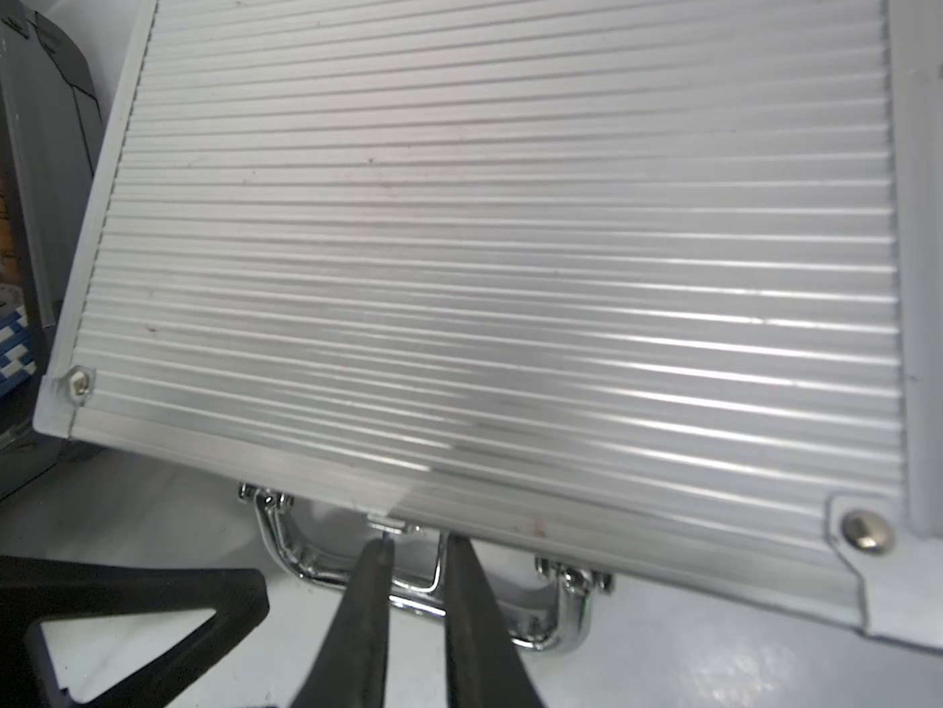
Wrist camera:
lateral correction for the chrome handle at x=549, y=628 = right
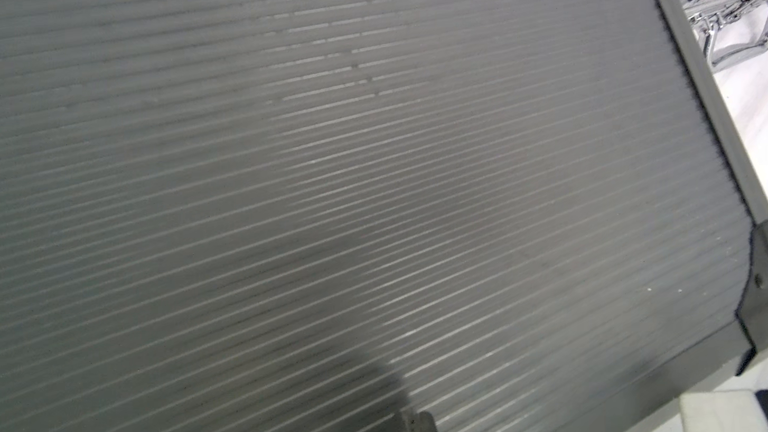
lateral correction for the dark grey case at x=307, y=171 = left
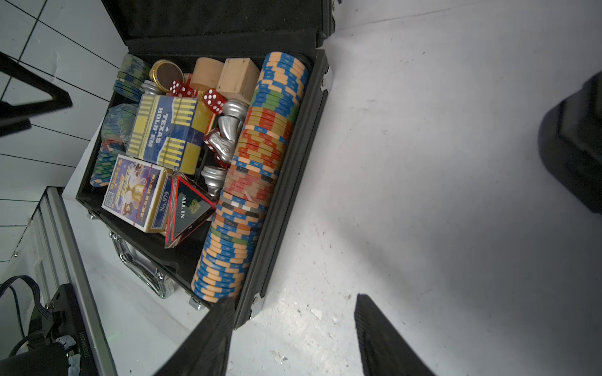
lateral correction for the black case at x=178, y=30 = left
